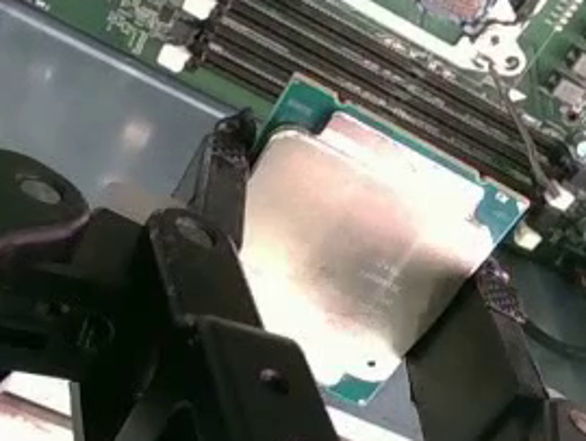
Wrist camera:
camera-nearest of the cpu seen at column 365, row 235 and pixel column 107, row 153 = the cpu seen at column 365, row 235
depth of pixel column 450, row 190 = 14.6 cm
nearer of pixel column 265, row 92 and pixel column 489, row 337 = pixel column 489, row 337
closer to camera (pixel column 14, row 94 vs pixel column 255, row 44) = pixel column 14, row 94
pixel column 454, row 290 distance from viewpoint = 15.1 cm
